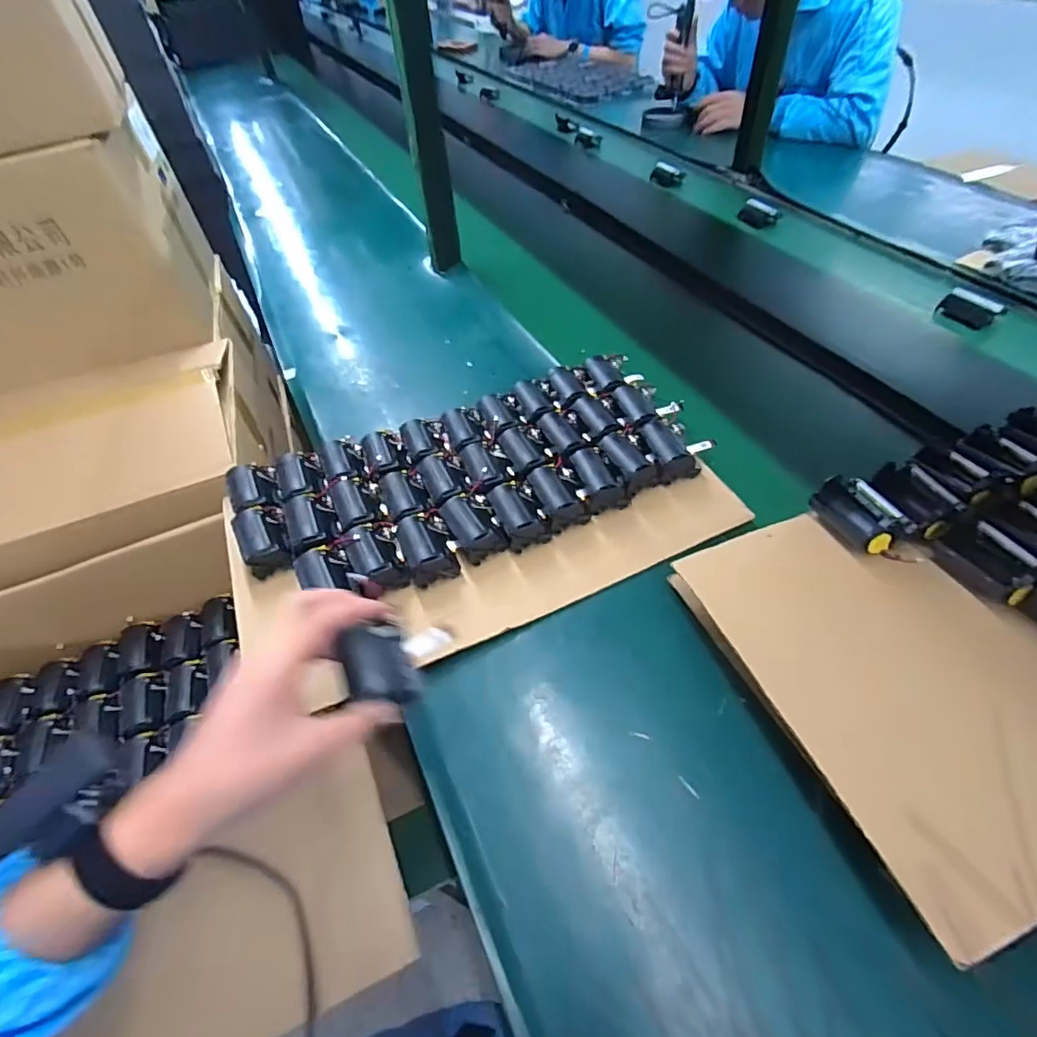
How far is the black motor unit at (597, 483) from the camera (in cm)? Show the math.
Edges: (584, 446), (612, 509)
True span ≈ 7.5 cm
Span in the image = sqrt((612 - 584)^2 + (509 - 446)^2) = 69 px
Focal length ≈ 540 px
Depth = focal length * true span / span in the image = 540 * 7.5 / 69 = 58.7 cm
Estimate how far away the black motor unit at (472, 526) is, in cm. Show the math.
Edges: (455, 496), (487, 557)
True span ≈ 7.3 cm
Span in the image = sqrt((487 - 455)^2 + (557 - 496)^2) = 69 px
Depth = focal length * true span / span in the image = 540 * 7.3 / 69 = 57.1 cm
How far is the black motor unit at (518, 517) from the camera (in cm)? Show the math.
Edges: (501, 484), (532, 545)
True span ≈ 7.2 cm
Span in the image = sqrt((532 - 501)^2 + (545 - 484)^2) = 68 px
Depth = focal length * true span / span in the image = 540 * 7.2 / 68 = 57.2 cm
